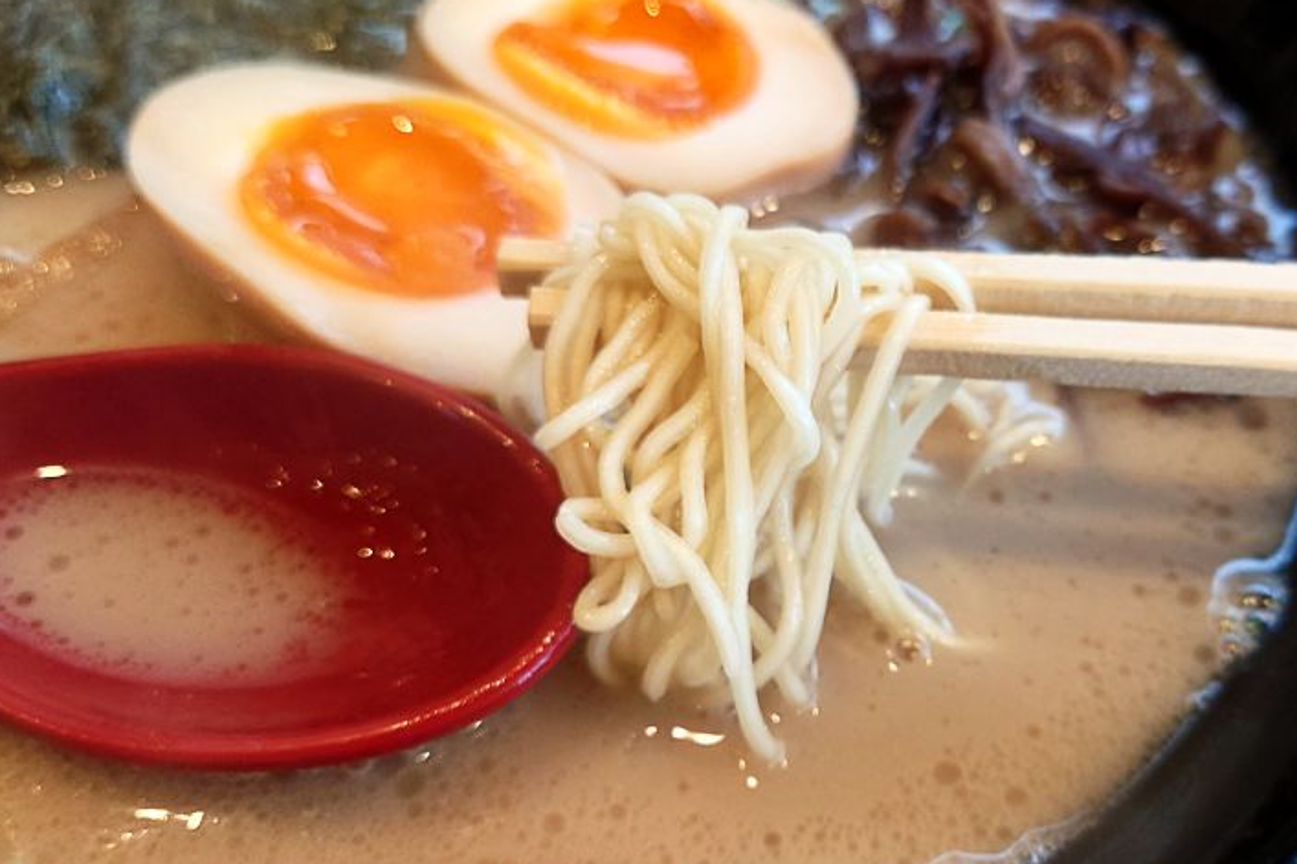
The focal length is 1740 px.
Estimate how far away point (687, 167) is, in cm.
19.8
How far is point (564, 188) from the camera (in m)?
0.188
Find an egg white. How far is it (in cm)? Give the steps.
Position in the image: (290, 290)
Edges: (140, 114), (525, 338)
Size in the image = √((525 - 140)² + (338 - 114)²) = 445 px
Actual size ≈ 4.5 cm
Distance from the camera = focal length · actual size / size in the image = 1740 · 4.5 / 445 = 17.6 cm
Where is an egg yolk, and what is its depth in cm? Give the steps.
Position in the image: (400, 195)
Edges: (239, 191), (562, 199)
Size in the image = √((562 - 239)² + (199 - 191)²) = 323 px
Actual size ≈ 3.4 cm
Distance from the camera = focal length · actual size / size in the image = 1740 · 3.4 / 323 = 18.3 cm
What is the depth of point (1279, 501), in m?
0.182
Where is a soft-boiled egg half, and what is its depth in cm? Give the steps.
Position in the image: (360, 208)
Edges: (133, 134), (609, 215)
Size in the image = √((609 - 133)² + (215 - 134)²) = 483 px
Actual size ≈ 5.0 cm
Distance from the camera = focal length · actual size / size in the image = 1740 · 5.0 / 483 = 18.0 cm
